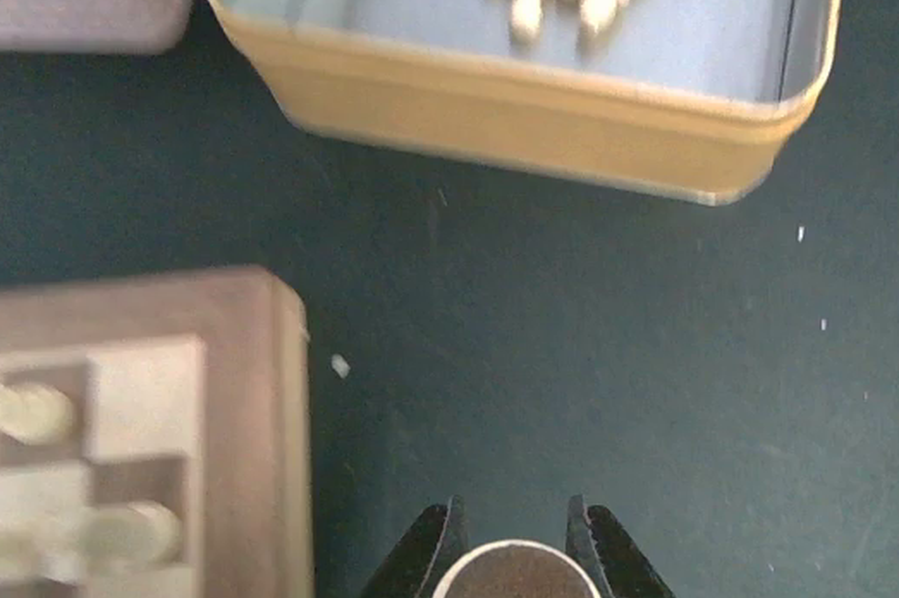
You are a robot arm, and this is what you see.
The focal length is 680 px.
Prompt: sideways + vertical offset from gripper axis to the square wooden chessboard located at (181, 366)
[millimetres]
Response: left: 101 millimeters, down: 31 millimeters

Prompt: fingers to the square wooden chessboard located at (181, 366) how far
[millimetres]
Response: approx 144 millimeters

